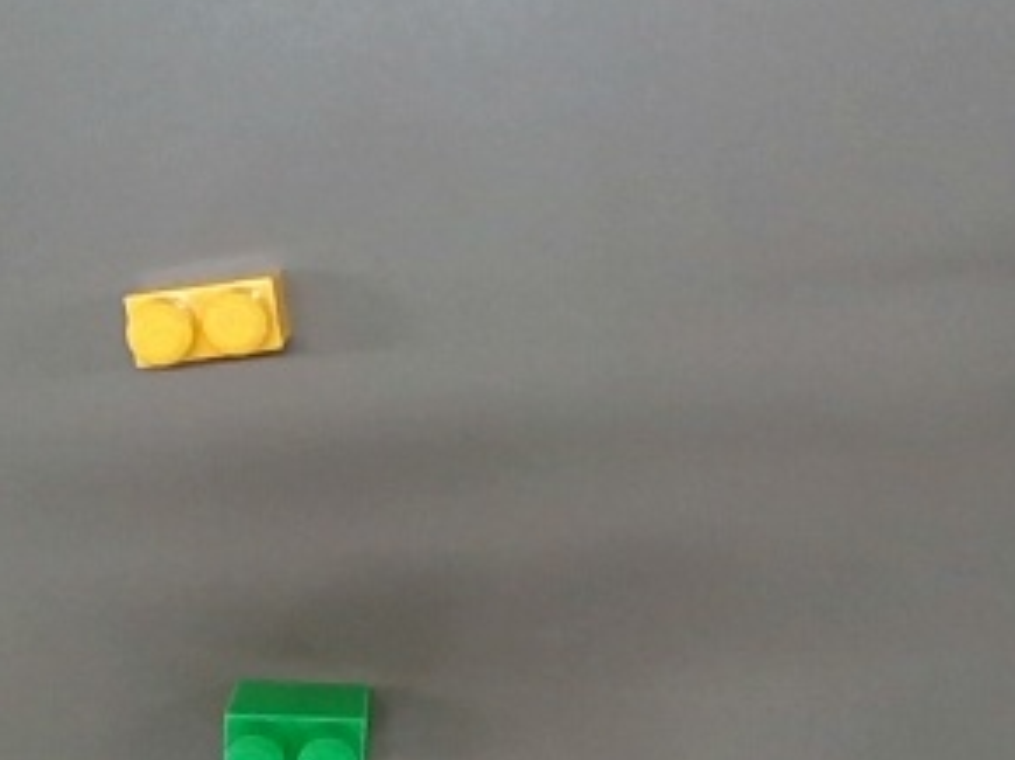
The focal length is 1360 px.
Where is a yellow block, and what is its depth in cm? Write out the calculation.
Position in the image: (232, 316)
Opposite edges: (126, 333), (286, 312)
Size in the image = sqrt((286 - 126)**2 + (333 - 312)**2) = 161 px
Actual size ~ 6.6 cm
Depth = focal length * actual size / size in the image = 1360 * 6.6 / 161 = 55.8 cm
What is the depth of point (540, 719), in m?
0.65
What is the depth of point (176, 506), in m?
0.62
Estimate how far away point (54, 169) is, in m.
0.59
